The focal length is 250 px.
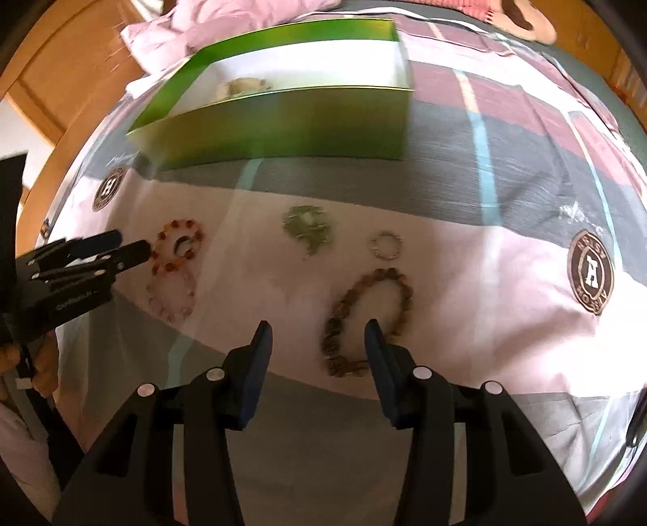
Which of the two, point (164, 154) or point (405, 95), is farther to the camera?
point (164, 154)

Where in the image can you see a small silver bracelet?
(385, 244)

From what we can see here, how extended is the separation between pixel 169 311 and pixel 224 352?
0.210ft

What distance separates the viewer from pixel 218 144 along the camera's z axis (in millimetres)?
199

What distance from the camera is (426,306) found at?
150mm

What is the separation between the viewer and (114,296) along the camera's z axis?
0.193m

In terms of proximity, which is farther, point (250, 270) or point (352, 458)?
point (250, 270)

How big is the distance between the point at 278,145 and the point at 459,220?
16.1 cm

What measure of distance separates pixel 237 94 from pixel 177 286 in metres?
0.232

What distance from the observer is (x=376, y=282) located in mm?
161

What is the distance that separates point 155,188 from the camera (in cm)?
23.3

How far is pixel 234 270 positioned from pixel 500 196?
0.228m

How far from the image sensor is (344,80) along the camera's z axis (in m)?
0.245

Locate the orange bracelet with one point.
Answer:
[198, 239]

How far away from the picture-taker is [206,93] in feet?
0.909

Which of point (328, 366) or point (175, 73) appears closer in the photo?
point (328, 366)

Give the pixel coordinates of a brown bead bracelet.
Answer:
(387, 275)

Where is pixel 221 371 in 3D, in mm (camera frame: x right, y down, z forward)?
(-34, 37, 76)

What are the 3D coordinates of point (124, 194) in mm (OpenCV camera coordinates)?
(-237, -84, 226)

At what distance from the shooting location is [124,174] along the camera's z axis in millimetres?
264
